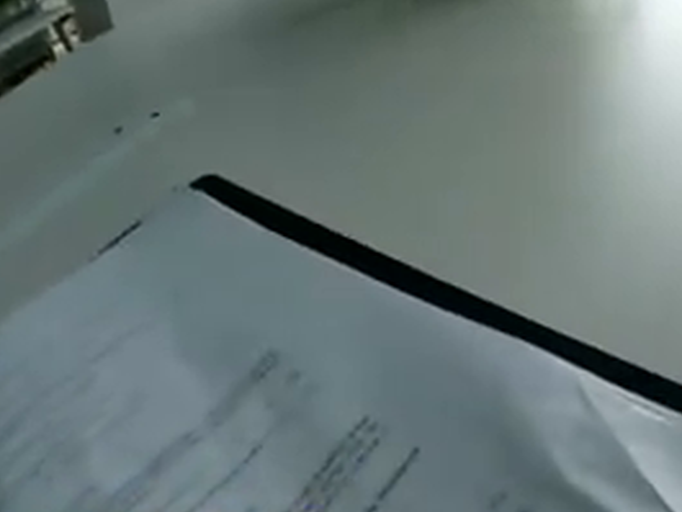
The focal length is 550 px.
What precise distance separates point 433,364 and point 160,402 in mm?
94

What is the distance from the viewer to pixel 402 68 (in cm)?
36.4

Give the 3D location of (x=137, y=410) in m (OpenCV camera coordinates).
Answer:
(-0.074, 0.050, 0.174)

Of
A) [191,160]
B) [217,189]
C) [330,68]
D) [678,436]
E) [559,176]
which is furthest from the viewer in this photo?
[330,68]

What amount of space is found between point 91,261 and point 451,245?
0.622 feet

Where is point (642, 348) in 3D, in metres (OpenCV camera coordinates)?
(0.093, 0.029, 0.149)

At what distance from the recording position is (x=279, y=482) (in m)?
0.141

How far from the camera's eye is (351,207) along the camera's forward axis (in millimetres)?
245

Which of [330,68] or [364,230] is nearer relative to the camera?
[364,230]

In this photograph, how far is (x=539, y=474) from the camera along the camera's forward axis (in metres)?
0.118

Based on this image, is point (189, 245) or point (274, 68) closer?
point (189, 245)

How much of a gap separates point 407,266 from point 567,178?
0.087m

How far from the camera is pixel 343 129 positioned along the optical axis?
0.307m

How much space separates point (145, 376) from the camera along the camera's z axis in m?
0.185

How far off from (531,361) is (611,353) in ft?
0.097

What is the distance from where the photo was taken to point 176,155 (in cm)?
34.1

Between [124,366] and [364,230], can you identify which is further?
[364,230]

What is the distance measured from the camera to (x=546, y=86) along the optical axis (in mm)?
302

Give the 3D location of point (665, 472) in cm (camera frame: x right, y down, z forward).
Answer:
(7.4, 5.3, 10.6)

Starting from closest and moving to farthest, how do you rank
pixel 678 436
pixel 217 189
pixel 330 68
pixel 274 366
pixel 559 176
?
pixel 678 436
pixel 274 366
pixel 559 176
pixel 217 189
pixel 330 68

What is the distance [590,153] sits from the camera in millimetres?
236

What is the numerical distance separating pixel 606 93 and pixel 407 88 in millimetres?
123

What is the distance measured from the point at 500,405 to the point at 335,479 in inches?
1.94
